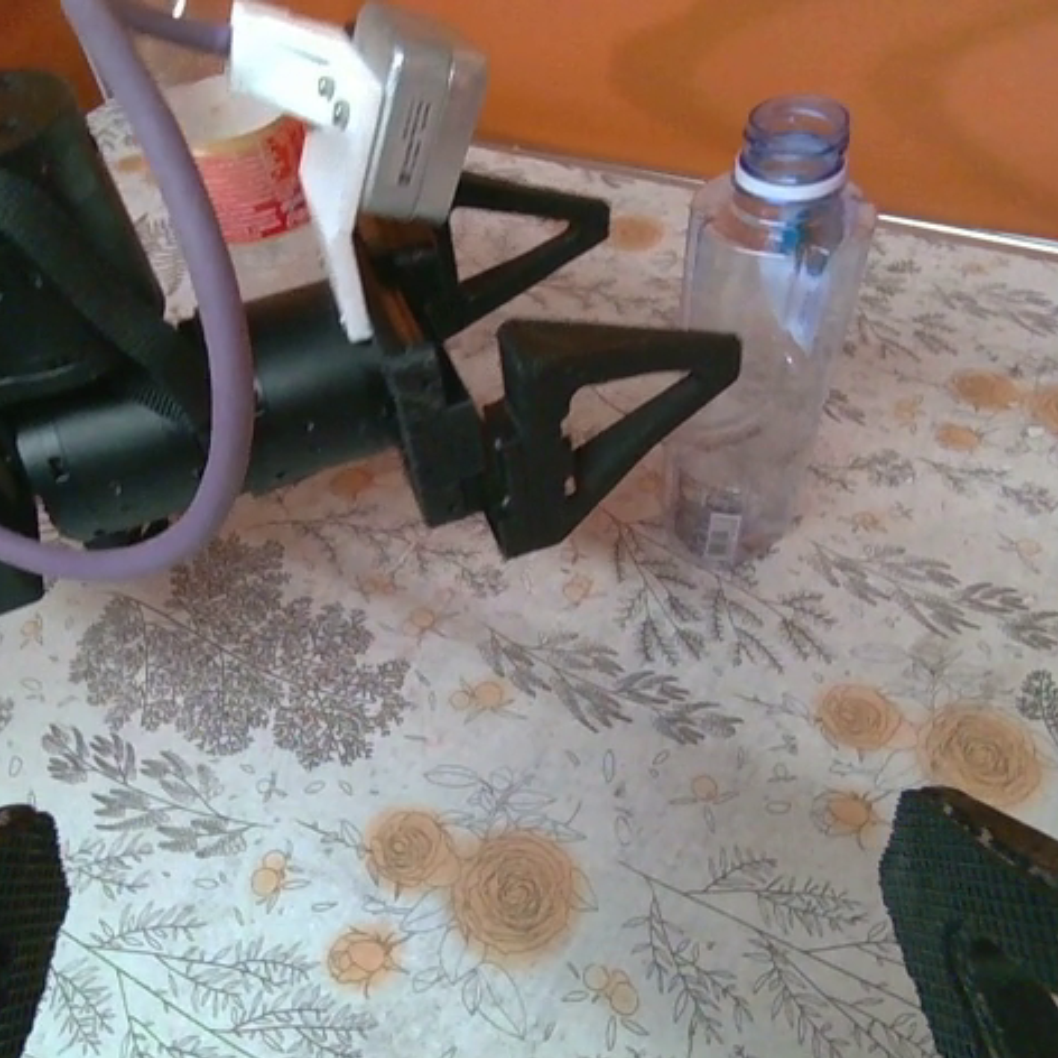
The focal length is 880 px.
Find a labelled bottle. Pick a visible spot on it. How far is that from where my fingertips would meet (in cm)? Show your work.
Where the fingertips would meet: pixel (476, 838), depth ≈ 9.6 cm
Labelled bottle: pixel (781, 229), depth ≈ 25.9 cm
Forward = object depth - fingertip depth = 25.9 - 9.6 = 16.3 cm
Right of the fingertips ≈ 9.4 cm
Down from the fingertips ≈ -12.7 cm
Straight-line distance = √(forward² + right² + down²) = √(16.3² + 9.4² + (-12.7)²) = 22.7 cm
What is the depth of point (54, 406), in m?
0.236
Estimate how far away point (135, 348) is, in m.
0.209
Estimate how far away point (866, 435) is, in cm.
41.0
